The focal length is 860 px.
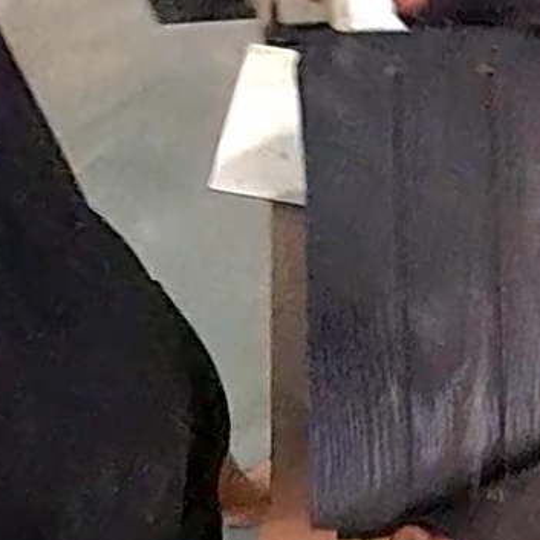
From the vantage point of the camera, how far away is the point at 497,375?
0.524 meters

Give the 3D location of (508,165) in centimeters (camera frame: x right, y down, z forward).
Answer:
(15.2, -6.7, 54.0)

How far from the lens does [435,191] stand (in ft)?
1.786

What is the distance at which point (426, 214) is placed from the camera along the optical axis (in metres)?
0.545

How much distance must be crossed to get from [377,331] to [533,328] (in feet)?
0.324

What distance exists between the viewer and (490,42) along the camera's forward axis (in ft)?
1.797

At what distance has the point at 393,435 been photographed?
528mm

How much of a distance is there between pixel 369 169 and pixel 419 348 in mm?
119

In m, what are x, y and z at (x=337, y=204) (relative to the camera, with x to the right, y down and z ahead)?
(0.044, -0.042, 0.554)

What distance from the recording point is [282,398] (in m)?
0.685

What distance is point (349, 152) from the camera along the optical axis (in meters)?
0.555

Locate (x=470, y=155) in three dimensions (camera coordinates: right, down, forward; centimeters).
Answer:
(12.8, -7.4, 54.3)

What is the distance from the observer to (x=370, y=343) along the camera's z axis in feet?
1.773

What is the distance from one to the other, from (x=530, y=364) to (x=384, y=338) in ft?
0.306

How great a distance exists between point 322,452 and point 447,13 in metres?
0.292

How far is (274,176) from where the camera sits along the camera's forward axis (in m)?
0.735
